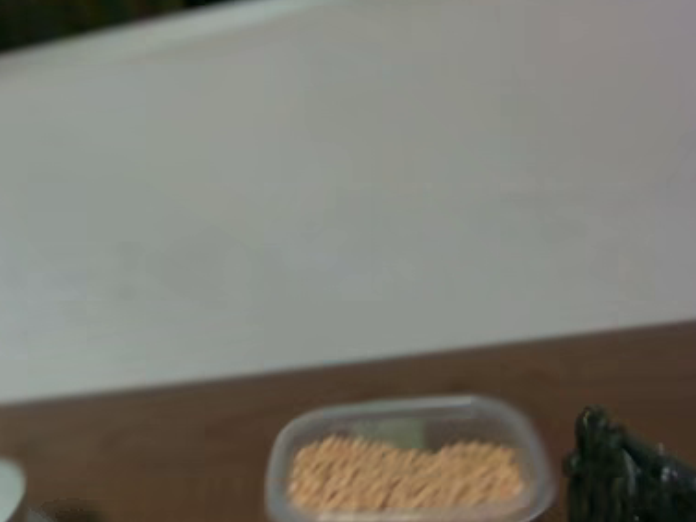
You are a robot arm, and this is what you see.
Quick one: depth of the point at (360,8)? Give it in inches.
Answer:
21.9
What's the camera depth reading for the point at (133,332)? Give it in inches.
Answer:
24.8
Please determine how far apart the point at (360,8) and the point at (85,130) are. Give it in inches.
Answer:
11.3
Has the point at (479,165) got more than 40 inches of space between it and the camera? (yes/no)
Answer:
no
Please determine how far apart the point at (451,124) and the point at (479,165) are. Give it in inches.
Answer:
1.9
